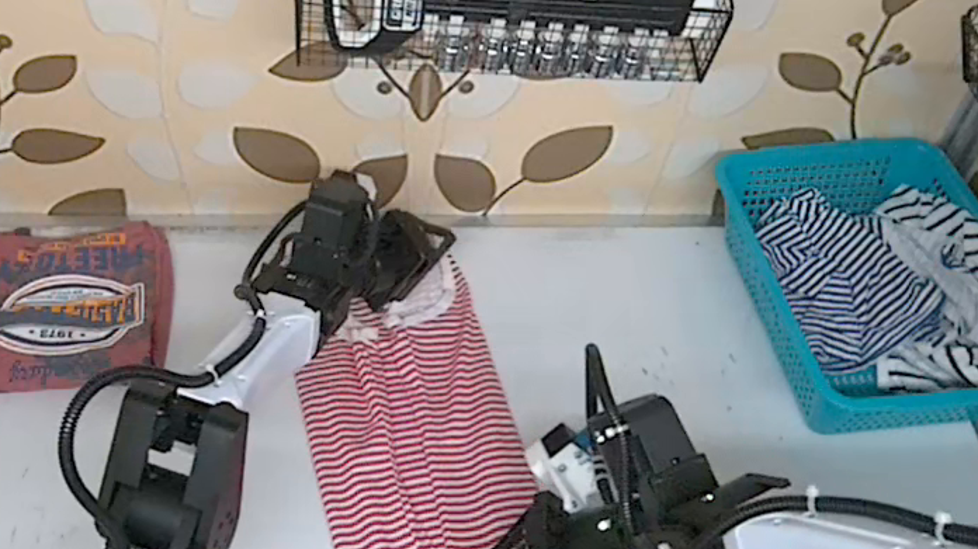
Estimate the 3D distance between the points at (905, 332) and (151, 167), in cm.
84.4
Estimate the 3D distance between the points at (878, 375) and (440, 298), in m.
0.46
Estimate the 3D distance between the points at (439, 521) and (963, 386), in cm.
54.1
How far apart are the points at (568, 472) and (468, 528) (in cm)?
13.6
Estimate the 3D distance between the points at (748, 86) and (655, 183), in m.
0.16
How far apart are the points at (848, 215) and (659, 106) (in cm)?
25.2
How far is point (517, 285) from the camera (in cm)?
116.9
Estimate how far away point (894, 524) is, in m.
0.58
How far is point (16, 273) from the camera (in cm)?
116.0
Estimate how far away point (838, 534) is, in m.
0.59
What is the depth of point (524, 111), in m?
1.14
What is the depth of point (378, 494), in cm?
98.8
